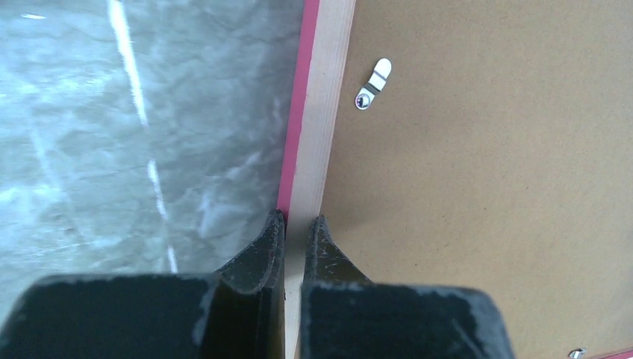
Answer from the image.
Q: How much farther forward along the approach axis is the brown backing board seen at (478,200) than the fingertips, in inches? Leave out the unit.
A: 1.3
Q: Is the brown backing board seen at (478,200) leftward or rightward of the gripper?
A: right
